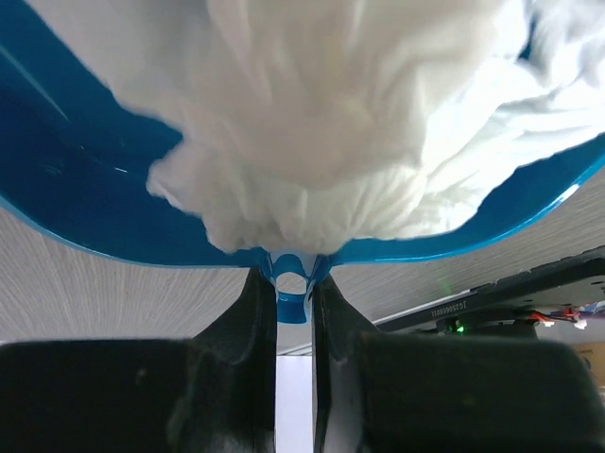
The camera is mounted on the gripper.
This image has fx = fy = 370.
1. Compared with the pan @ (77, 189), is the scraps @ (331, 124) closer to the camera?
Yes
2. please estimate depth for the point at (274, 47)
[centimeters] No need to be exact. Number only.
6
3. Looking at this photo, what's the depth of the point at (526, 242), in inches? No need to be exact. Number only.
7
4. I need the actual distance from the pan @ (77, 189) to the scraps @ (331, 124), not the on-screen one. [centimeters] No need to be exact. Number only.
6
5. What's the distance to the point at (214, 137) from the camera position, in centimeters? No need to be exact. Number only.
8
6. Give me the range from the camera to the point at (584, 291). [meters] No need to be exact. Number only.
0.24
